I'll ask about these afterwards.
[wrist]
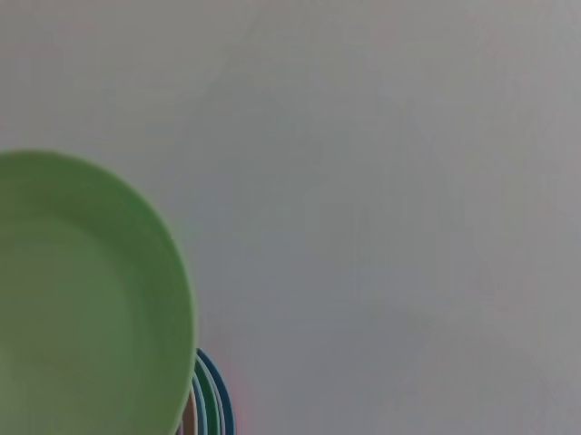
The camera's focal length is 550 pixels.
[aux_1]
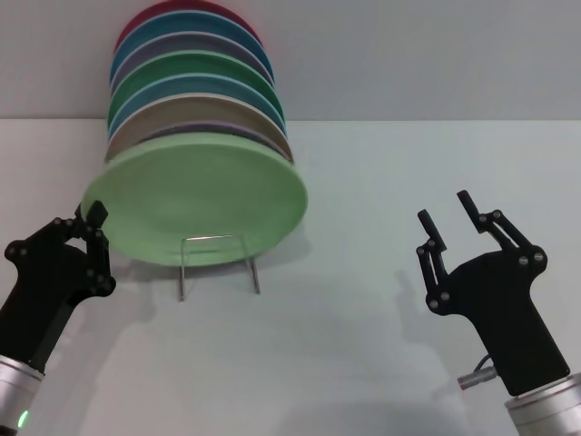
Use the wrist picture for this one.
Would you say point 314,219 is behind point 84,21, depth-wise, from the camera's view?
no
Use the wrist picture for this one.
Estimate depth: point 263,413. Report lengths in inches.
about 18.5 inches
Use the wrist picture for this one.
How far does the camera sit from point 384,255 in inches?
about 19.2 inches
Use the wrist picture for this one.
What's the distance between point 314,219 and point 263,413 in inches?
about 6.8 inches
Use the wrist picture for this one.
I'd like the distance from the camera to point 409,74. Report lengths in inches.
about 20.8 inches
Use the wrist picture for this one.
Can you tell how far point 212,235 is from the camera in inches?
about 20.0 inches
